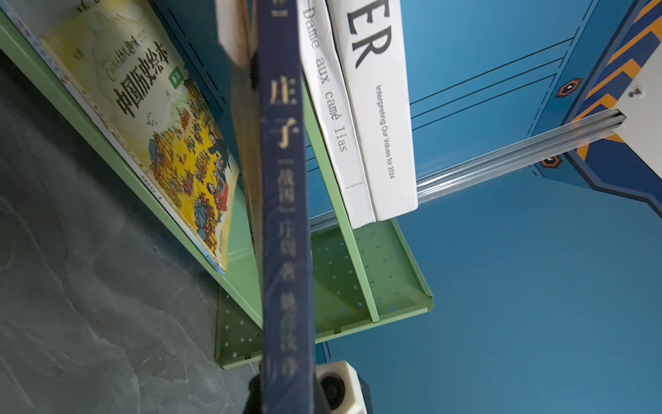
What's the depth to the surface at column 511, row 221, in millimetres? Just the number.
783
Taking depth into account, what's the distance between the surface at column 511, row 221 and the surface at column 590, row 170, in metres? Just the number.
0.208
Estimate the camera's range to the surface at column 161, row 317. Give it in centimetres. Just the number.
38.6
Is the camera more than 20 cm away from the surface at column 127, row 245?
yes
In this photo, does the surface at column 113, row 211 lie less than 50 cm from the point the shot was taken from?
yes
